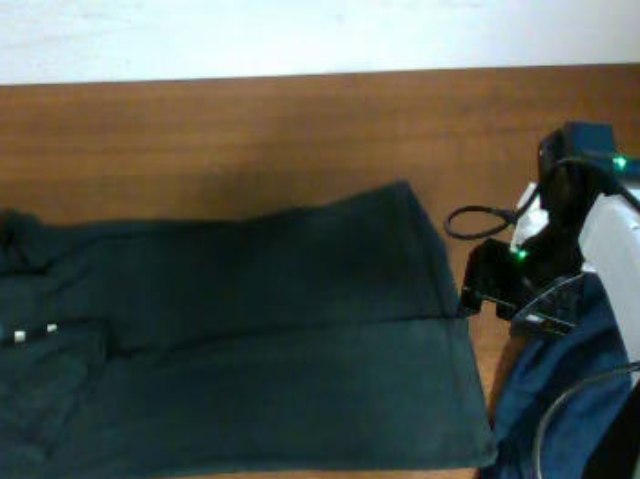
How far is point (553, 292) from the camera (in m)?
0.746
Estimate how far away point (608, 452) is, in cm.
51.7
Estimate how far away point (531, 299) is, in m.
0.767
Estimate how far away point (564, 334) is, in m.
0.797
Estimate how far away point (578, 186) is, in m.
0.633
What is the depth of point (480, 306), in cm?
80.3
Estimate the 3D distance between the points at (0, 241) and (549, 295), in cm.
56.8
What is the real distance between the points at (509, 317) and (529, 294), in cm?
4.0
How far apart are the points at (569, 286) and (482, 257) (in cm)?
8.8
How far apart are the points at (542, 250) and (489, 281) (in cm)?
7.1
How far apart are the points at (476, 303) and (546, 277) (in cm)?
8.4
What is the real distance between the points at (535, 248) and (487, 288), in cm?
6.3
